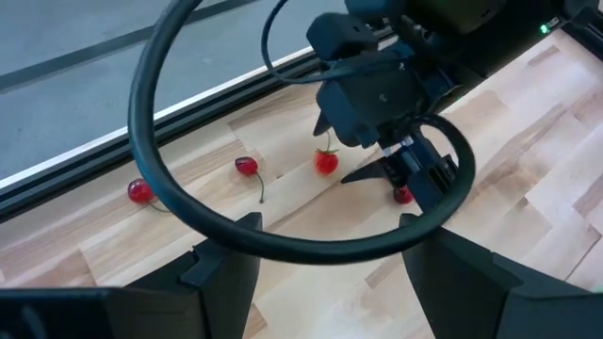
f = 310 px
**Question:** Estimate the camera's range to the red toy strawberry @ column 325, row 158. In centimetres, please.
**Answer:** It's about 33.4 cm away.

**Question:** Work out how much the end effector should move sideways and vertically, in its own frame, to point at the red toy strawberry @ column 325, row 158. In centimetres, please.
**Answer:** Move 1.2 cm right and 4.4 cm down.

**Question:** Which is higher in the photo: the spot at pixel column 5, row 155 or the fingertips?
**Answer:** In the photo, the spot at pixel column 5, row 155 appears higher than the fingertips.

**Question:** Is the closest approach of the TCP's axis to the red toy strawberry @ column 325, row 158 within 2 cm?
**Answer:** no

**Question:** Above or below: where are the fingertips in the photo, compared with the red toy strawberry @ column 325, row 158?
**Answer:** The fingertips appear below the red toy strawberry @ column 325, row 158 in the photo.

